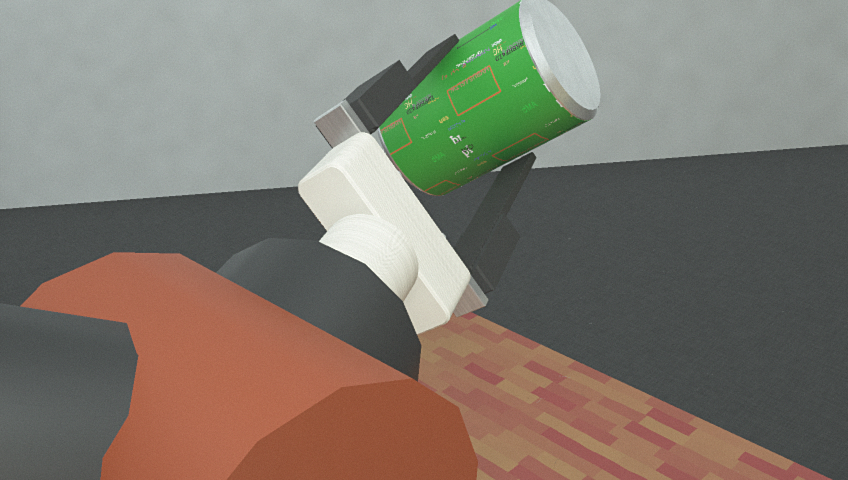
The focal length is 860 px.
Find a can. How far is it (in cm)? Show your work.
Position in the image: (493, 99)
Edge pixels: (456, 44), (515, 158)
Span in pixels = √((515 − 456)² + (158 − 44)²) = 128 px
Physical span ≈ 6.9 cm
Depth = focal length × physical span / span in pixels = 860 × 6.9 / 128 = 46.4 cm
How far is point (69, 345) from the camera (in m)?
0.212
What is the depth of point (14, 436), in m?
0.193
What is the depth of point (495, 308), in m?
2.003
